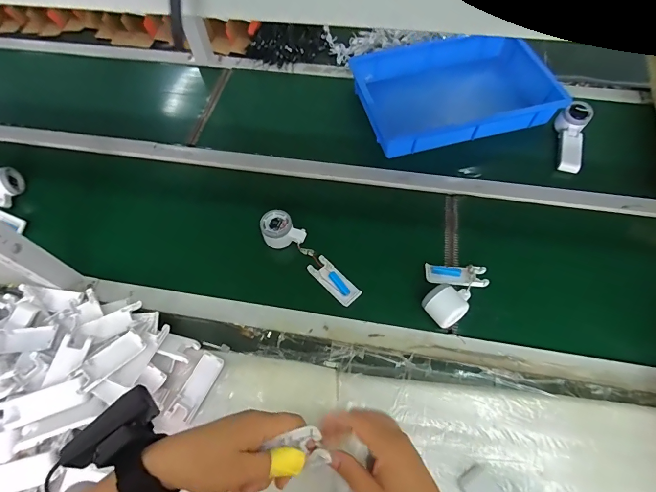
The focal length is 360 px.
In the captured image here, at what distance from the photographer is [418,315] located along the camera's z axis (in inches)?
23.80

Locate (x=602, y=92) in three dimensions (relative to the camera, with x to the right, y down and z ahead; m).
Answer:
(0.680, -0.381, 0.887)

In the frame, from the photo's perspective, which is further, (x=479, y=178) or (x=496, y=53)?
(x=496, y=53)

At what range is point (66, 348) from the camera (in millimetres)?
537

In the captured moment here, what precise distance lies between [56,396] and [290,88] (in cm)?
81.4

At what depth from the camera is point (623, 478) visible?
466mm

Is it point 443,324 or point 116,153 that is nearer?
point 443,324

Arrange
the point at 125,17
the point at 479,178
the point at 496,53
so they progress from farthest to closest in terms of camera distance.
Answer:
the point at 125,17, the point at 496,53, the point at 479,178

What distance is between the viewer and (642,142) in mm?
812

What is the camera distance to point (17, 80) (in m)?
1.089

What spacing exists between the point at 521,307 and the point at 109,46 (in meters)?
1.266

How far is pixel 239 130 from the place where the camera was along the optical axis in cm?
87.8

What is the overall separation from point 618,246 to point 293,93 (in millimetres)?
786

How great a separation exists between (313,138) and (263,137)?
12.1cm

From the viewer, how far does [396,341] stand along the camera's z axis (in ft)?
1.943

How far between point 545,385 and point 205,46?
1.079 metres

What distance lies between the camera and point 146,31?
100.7 cm

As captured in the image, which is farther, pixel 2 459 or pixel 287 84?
pixel 287 84

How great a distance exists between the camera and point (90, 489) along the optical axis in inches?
11.52

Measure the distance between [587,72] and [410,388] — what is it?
91.3 cm

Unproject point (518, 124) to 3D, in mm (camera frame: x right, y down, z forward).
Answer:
(425, -270, 797)

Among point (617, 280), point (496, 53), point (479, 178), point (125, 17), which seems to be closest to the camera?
point (617, 280)

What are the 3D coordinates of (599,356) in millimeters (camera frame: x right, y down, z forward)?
(417, 169, 549)
